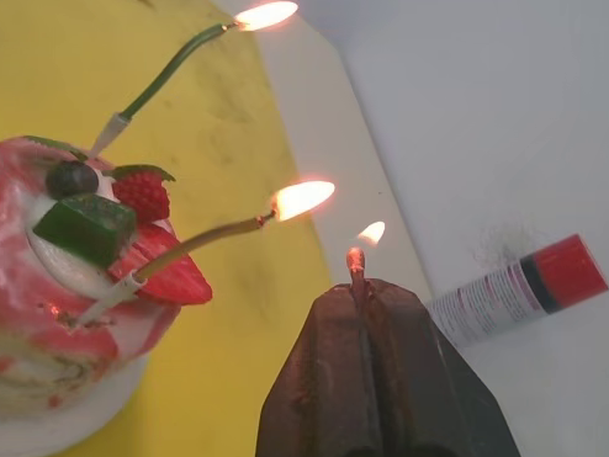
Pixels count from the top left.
I need to know: is the point at [154, 331] over 13 inches from the camera? Reply YES or NO.
Answer: NO.
Is the point at [568, 244] or the point at [419, 362] the nearer one?
Answer: The point at [419, 362].
The point at [257, 259] vs the point at [41, 304], which is nearer the lens?
Answer: The point at [41, 304].
